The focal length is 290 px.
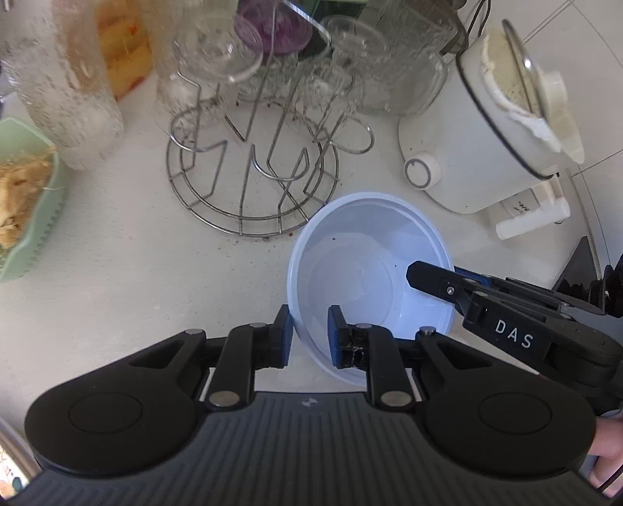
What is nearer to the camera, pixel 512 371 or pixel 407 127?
pixel 512 371

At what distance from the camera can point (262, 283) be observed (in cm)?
24.3

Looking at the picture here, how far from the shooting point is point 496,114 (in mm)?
199

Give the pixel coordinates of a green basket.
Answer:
(23,202)

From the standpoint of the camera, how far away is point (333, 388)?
0.775 ft

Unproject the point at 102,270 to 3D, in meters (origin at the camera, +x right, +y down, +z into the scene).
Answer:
(-0.177, 0.022, 0.200)

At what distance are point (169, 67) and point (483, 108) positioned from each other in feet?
0.857

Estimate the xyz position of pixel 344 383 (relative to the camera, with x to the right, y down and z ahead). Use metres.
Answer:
(0.030, 0.125, 0.240)

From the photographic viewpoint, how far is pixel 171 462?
0.037 m

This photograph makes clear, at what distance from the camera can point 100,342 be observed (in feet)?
0.605

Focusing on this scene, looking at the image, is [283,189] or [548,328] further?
[283,189]

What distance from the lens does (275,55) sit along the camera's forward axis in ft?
0.562

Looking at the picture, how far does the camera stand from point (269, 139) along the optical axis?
0.913 feet

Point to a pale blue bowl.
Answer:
[370,268]

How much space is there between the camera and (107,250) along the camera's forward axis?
0.206 metres

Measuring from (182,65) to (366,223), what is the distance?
167 millimetres

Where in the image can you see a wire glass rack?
(253, 182)

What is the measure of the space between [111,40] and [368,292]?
1.051 feet

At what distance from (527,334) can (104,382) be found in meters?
0.146

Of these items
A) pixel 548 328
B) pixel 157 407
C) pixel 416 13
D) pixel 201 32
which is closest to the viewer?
pixel 157 407
